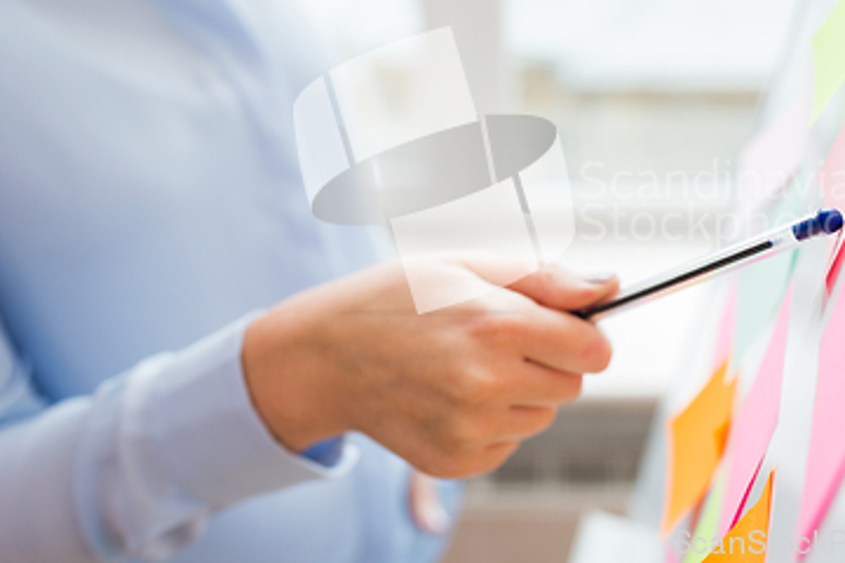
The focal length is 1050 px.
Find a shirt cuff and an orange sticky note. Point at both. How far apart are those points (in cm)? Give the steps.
Shirt cuff: pixel (221, 425), depth ≈ 34.2 cm
Orange sticky note: pixel (698, 444), depth ≈ 35.9 cm
Gap in the image plane ≈ 15.7 cm
Depth gap = 35.9 - 34.2 = 1.7 cm
Straight-line distance = sqrt(gap in the image plane^2 + depth gap^2) = sqrt(15.7^2 + 1.7^2) = 15.8 cm
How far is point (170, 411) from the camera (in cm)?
34.6
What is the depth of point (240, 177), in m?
0.42
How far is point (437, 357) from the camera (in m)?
0.31
